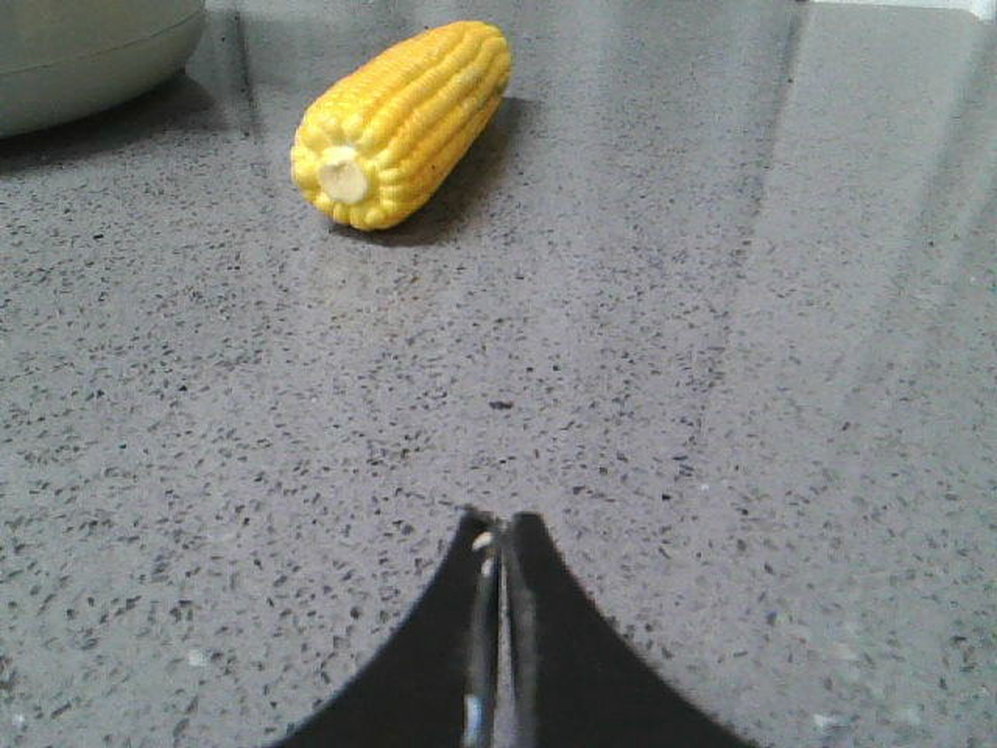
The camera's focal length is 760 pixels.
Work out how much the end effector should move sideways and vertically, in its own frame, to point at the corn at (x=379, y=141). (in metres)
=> Left by 0.039 metres and up by 0.050 metres
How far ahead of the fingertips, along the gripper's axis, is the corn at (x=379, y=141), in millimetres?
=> 158 millimetres
